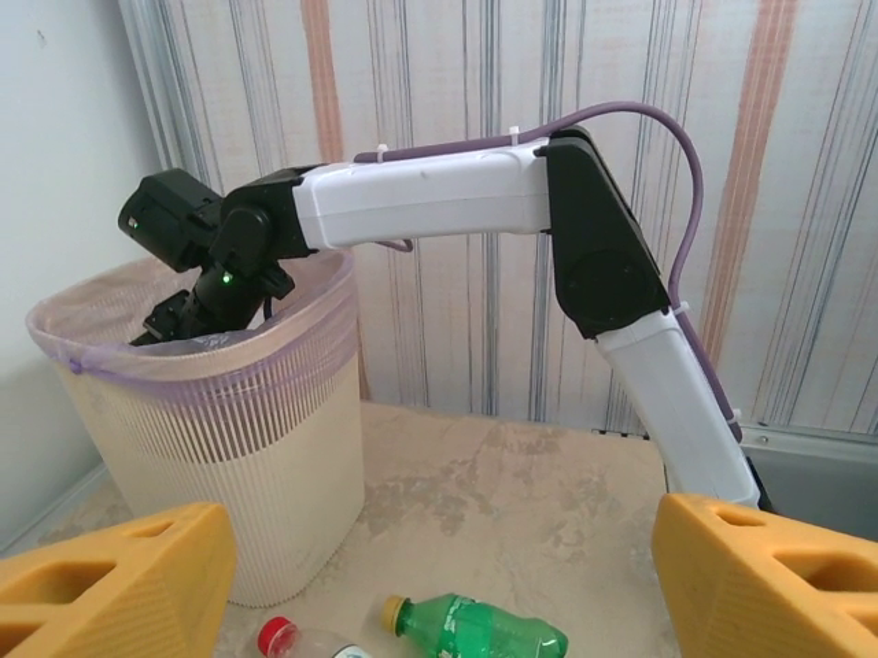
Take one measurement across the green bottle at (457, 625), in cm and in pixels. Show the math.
Physical size ≈ 14.5 cm
Opposite edges: (384, 625), (552, 625)
Size in pixels = 552 - 384 = 168 px
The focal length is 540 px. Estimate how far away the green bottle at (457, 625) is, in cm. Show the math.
Distance = focal length · physical size / size in pixels = 540 · 14.5 / 168 = 46.6 cm
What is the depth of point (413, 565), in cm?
56.2
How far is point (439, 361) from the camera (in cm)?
85.0
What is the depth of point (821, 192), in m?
0.60
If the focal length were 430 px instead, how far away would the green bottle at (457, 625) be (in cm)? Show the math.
Distance = focal length · physical size / size in pixels = 430 · 14.5 / 168 = 37.1 cm
